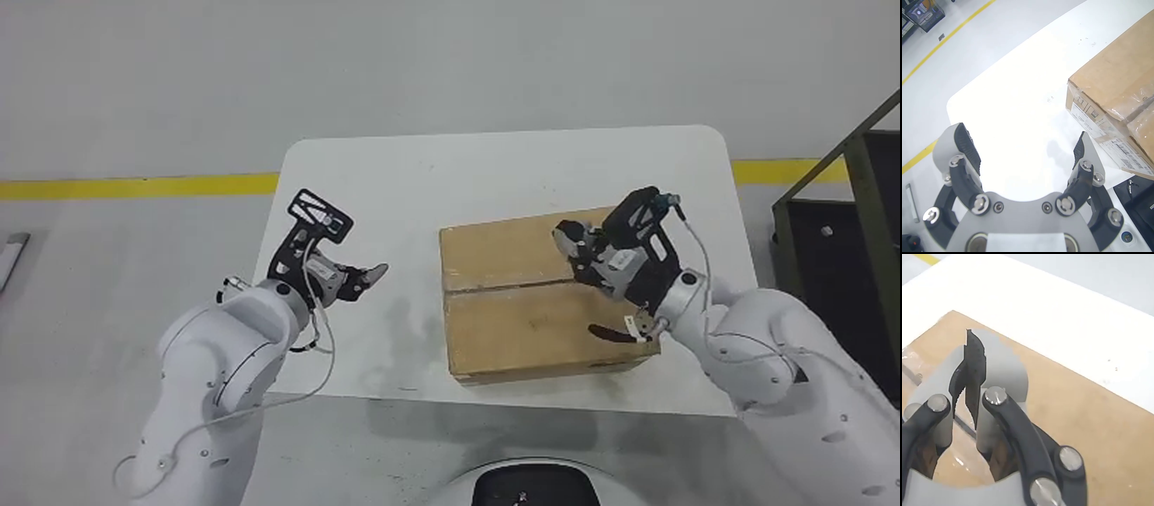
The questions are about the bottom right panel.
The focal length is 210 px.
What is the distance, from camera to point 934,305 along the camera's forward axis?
545mm

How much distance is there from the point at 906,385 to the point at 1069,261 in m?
1.608

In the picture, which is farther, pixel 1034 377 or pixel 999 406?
pixel 1034 377

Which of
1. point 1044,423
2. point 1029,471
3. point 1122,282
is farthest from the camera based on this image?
point 1122,282

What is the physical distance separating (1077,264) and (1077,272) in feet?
0.302

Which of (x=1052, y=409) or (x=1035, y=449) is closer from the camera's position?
(x=1035, y=449)

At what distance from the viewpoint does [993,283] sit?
572 mm

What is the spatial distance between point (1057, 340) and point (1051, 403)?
266 millimetres

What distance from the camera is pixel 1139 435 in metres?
0.219

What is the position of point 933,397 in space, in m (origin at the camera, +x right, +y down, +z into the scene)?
(-0.038, 0.008, 0.081)

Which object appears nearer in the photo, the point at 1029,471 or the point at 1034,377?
the point at 1029,471

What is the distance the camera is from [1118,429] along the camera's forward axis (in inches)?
8.73

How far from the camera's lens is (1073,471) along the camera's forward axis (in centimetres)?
7.6

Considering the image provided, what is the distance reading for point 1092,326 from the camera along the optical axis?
1.600 feet

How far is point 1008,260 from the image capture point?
617 millimetres

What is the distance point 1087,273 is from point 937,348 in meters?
1.458

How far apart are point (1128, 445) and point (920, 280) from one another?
69.3cm

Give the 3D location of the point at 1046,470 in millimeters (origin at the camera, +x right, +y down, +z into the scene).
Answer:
(5, 27, 71)

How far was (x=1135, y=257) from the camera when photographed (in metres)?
1.517

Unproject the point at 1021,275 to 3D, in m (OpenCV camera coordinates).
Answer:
(-0.017, -0.289, 0.580)

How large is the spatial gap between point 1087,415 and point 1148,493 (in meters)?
0.072

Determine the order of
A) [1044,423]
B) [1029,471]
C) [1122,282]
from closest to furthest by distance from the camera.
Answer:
[1029,471] < [1044,423] < [1122,282]

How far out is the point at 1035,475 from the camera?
0.224 feet
